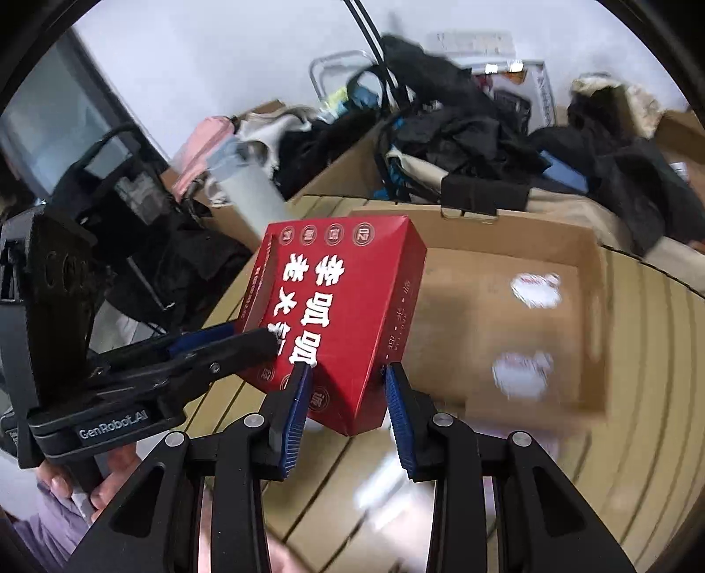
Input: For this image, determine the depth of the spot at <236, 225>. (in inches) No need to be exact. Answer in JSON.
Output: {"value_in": 29}
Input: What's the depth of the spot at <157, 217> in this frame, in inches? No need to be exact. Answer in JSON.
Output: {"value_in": 29}
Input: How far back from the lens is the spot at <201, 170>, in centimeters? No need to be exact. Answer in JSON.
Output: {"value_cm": 99}
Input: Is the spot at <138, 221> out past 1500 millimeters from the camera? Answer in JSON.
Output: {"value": false}
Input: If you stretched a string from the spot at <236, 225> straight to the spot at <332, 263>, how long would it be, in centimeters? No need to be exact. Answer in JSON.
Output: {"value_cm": 71}
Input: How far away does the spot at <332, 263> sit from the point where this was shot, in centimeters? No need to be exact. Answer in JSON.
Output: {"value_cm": 14}
